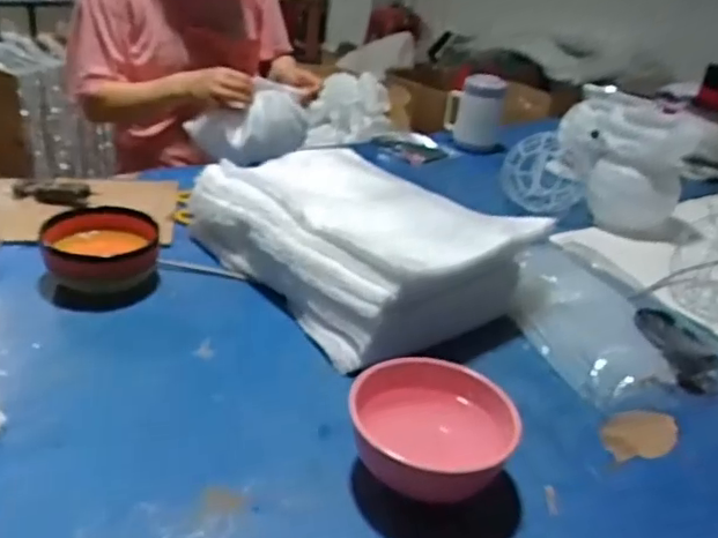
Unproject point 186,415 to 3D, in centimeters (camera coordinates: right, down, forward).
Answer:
(-17.5, 14.9, 68.7)

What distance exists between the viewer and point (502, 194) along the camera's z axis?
49.10 inches

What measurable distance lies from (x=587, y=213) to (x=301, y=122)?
0.539 m

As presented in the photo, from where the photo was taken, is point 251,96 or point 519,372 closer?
point 519,372

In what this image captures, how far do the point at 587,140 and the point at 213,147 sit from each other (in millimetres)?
708

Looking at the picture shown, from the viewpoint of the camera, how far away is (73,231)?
0.851 metres

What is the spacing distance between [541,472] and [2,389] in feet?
1.779

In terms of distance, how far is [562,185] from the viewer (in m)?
1.238

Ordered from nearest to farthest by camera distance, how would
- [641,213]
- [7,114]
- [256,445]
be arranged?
1. [256,445]
2. [641,213]
3. [7,114]

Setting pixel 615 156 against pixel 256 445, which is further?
pixel 615 156

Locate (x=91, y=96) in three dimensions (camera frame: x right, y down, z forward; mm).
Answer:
(-514, -333, 1289)

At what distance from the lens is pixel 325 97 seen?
6.418 ft

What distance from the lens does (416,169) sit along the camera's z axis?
4.477 ft

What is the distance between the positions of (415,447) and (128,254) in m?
0.460

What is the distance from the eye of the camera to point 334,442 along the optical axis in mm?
662

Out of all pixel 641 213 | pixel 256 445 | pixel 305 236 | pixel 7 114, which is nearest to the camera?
pixel 256 445

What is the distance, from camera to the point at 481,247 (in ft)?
2.615

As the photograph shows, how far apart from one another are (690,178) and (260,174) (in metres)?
1.007

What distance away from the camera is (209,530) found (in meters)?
0.563

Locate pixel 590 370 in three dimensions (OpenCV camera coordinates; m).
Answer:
(0.263, 0.115, 0.797)

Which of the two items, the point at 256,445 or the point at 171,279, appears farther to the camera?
the point at 171,279

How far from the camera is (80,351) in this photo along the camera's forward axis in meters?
0.754

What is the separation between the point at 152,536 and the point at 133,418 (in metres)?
0.152
